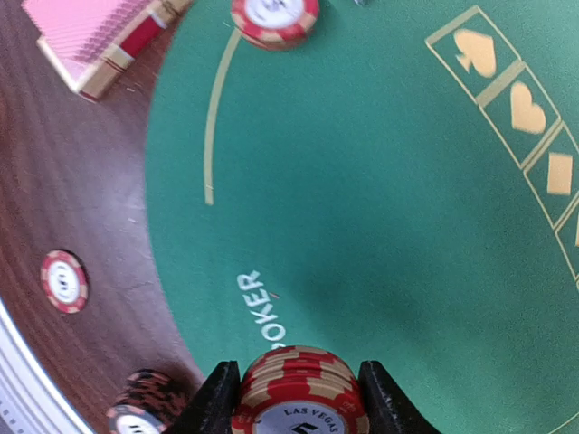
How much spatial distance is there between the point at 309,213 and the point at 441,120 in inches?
3.26

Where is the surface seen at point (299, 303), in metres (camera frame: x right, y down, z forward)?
(0.003, 0.043, 0.145)

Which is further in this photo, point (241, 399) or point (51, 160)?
point (51, 160)

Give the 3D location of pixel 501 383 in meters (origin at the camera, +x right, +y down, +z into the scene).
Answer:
(0.132, 0.108, 0.144)

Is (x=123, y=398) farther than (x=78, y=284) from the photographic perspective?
No

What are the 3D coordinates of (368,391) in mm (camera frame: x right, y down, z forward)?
(21, 49, 73)

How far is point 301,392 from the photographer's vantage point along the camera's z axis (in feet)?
0.232

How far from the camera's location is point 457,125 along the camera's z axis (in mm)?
139

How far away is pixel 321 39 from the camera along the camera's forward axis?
0.459 ft

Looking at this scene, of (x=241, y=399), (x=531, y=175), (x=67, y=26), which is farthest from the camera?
(x=531, y=175)

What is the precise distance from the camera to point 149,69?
145 mm

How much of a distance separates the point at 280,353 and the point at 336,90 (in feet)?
0.390

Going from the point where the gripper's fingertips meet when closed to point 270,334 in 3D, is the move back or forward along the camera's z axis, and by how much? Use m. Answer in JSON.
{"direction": "forward", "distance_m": 0.054}

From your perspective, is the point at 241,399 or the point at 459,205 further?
the point at 459,205

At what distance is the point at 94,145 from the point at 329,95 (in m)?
0.133

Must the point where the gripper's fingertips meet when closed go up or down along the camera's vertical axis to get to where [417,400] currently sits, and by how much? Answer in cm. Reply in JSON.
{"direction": "down", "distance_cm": 5.3}

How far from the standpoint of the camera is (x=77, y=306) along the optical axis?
0.491 ft

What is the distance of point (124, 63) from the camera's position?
14.2 cm

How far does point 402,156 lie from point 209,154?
0.094 metres

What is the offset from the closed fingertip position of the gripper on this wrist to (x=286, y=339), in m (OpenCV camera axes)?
(-0.005, 0.008, 0.054)

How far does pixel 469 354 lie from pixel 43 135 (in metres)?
0.295

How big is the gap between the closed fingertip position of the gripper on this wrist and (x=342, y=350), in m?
0.060

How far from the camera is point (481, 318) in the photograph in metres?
0.143

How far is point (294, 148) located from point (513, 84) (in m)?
0.136

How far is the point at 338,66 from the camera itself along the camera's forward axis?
14.0 centimetres

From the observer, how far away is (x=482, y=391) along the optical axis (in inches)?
5.67

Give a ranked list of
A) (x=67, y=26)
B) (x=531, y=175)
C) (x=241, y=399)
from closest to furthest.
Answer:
1. (x=241, y=399)
2. (x=67, y=26)
3. (x=531, y=175)
